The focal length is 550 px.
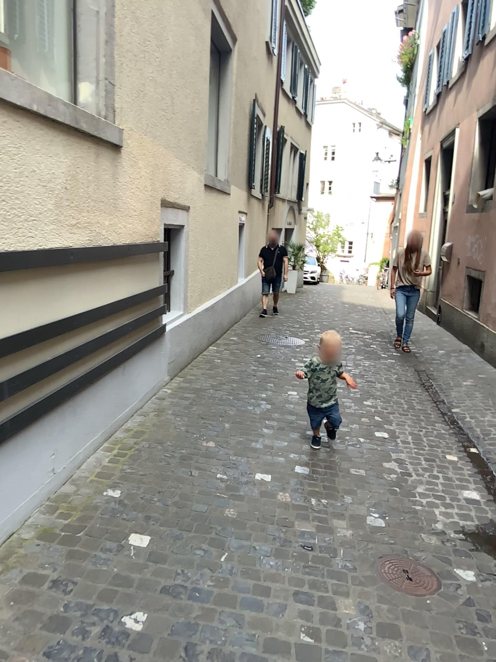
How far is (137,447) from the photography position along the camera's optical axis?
3.54 m

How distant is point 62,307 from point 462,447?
3.04 metres

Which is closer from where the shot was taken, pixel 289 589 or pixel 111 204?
pixel 289 589

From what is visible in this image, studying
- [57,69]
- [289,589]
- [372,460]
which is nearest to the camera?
[289,589]

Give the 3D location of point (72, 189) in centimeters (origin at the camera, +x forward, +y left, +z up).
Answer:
(289, 92, 71)

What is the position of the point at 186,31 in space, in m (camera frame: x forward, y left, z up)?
(4.88, 0.54, 2.60)

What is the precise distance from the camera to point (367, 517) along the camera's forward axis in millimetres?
2992

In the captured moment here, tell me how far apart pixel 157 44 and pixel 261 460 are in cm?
316

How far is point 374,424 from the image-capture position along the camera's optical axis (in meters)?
4.51

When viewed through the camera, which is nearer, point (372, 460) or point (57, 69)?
point (57, 69)

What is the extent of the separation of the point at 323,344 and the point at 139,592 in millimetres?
2107

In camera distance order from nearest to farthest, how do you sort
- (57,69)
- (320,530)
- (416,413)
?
(320,530) → (57,69) → (416,413)

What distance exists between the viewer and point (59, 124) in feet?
8.78

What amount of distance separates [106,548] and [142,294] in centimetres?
214

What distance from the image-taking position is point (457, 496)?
334 centimetres

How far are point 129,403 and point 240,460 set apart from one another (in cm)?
93

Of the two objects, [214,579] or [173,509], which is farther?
[173,509]

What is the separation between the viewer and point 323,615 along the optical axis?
215 centimetres

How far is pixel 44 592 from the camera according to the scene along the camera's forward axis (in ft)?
6.79

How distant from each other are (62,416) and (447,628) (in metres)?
2.02

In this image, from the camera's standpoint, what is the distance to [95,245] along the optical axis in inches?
127

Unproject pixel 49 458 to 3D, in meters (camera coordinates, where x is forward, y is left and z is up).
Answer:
(2.72, 0.98, -0.66)

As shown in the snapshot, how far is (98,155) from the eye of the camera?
319cm
